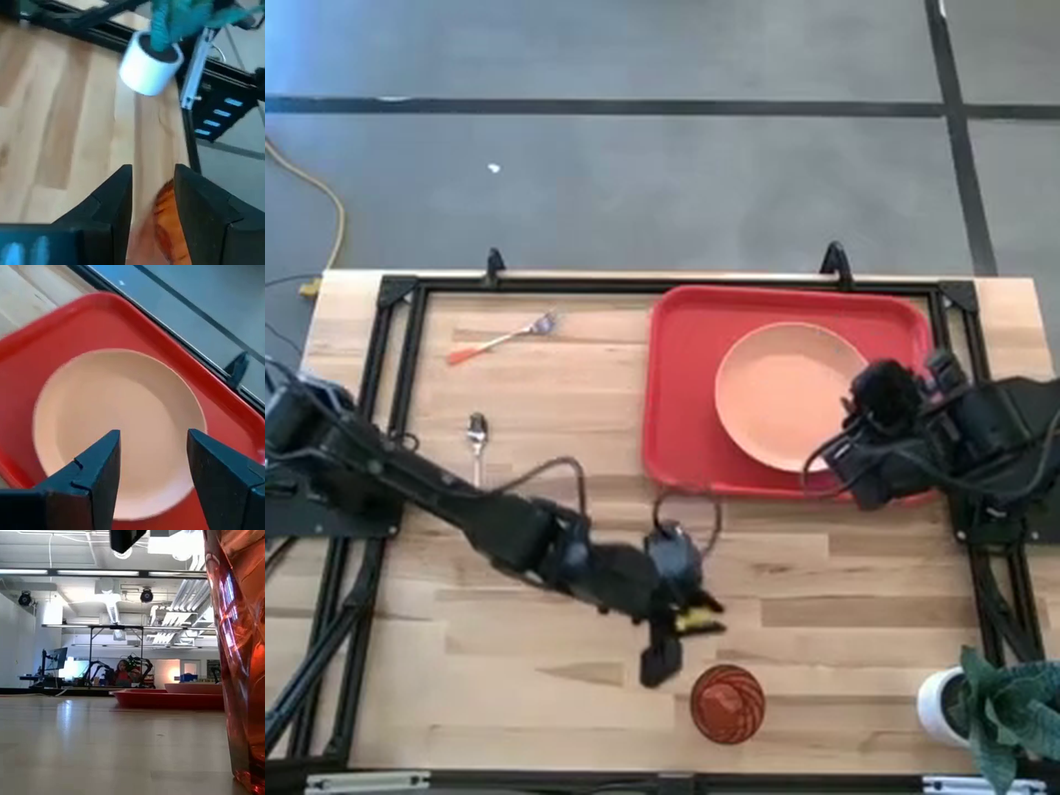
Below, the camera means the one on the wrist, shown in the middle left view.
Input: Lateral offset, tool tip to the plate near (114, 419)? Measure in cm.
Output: 4.2 to the left
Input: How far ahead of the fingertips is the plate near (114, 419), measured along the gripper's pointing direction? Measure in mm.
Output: 244
